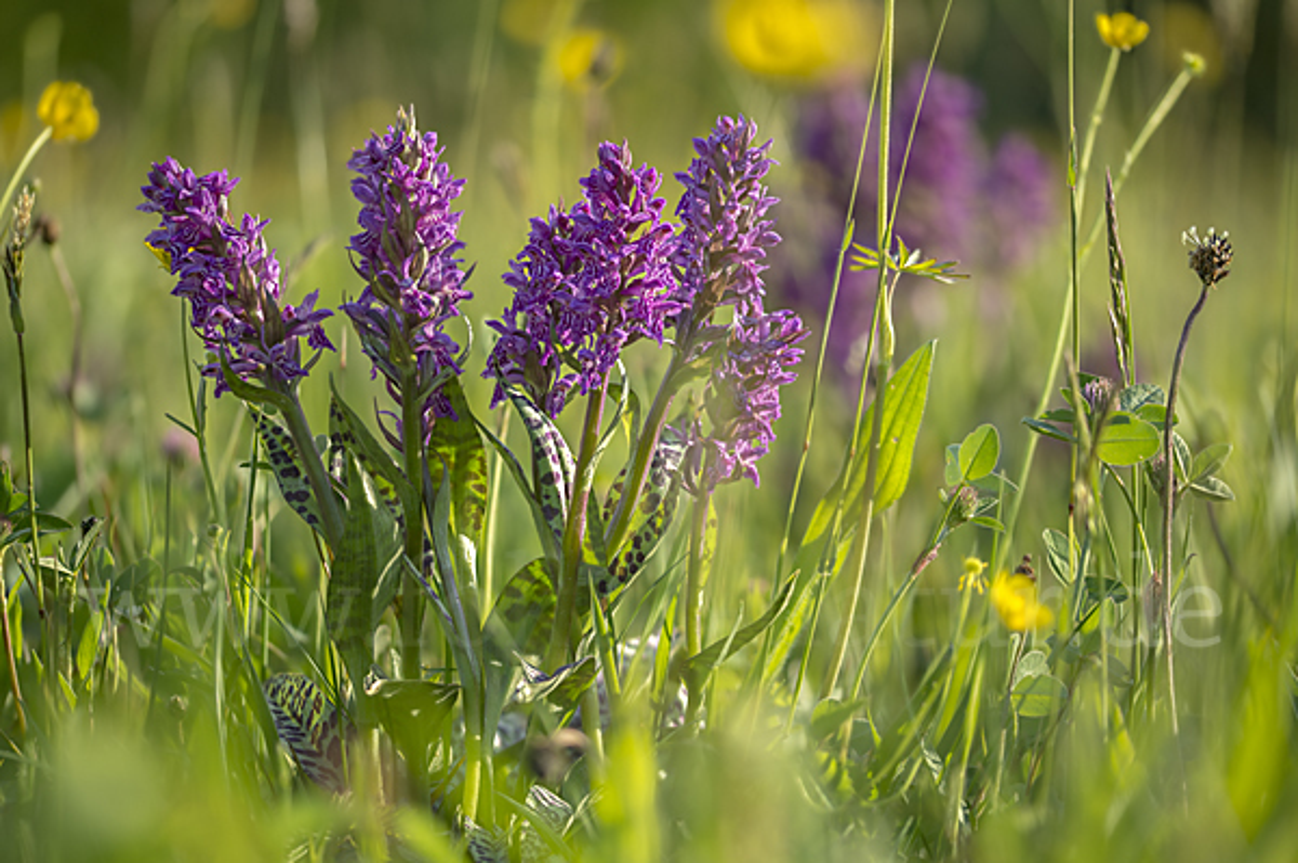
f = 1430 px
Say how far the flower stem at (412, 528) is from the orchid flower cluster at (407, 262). It's about 61 mm.
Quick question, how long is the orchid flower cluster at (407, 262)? My estimate is 70 mm.
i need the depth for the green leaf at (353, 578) The camera is 314 mm from the green leaf at (353, 578).
